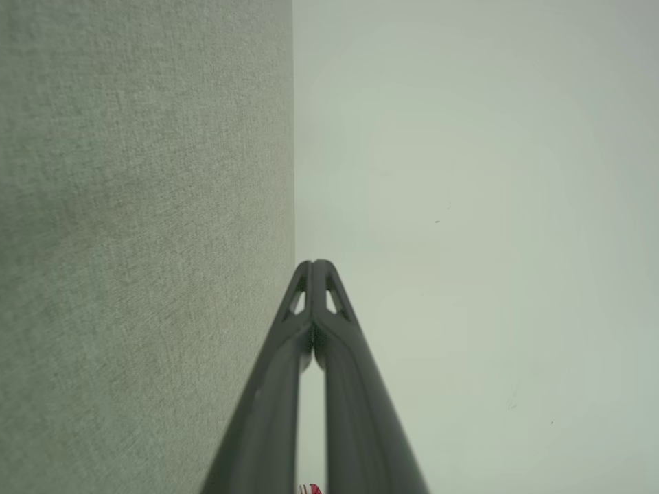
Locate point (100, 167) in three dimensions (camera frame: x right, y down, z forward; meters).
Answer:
(-0.077, -0.027, 0.107)

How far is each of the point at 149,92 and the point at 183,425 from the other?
0.172m

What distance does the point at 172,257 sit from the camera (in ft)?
0.489

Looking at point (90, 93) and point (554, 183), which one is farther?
point (554, 183)

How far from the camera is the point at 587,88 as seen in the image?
1.494 feet

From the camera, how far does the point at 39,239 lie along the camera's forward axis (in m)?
0.089

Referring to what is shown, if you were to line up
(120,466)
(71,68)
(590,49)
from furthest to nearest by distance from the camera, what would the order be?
(590,49)
(120,466)
(71,68)

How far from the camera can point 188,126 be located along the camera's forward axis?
153 mm

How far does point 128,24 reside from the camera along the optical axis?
0.374 ft

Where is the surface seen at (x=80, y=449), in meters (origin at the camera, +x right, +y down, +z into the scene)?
(-0.094, 0.076, 0.111)

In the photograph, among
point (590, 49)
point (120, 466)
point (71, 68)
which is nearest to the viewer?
point (71, 68)

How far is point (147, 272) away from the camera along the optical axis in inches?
5.21

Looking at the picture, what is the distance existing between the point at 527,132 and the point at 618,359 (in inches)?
14.73

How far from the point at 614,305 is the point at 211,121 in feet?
2.003

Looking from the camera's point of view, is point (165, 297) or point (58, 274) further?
point (165, 297)

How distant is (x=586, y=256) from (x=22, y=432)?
624 mm

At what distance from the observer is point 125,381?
0.423ft

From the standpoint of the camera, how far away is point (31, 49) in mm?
83

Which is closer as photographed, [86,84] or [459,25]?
[86,84]

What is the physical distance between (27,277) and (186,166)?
0.274 feet

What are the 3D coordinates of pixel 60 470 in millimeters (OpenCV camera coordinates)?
(-96, 79, 103)

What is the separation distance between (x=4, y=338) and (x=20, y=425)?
0.098 feet

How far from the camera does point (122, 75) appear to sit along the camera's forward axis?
113mm
